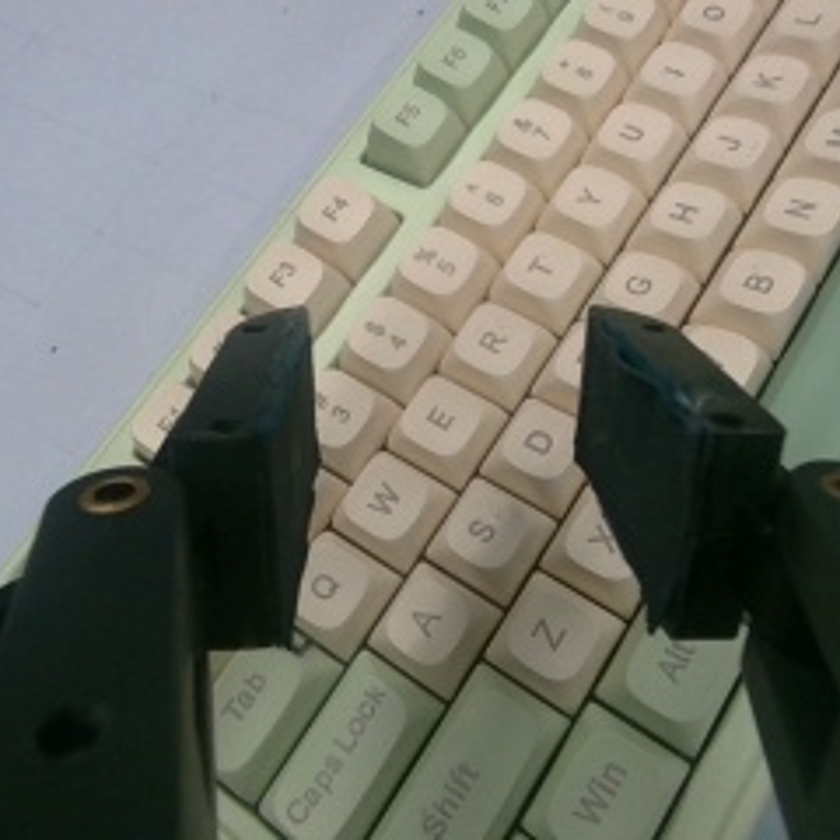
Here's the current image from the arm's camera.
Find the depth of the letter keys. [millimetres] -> approximately 144 millimeters
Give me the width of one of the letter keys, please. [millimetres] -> approximately 17 millimeters
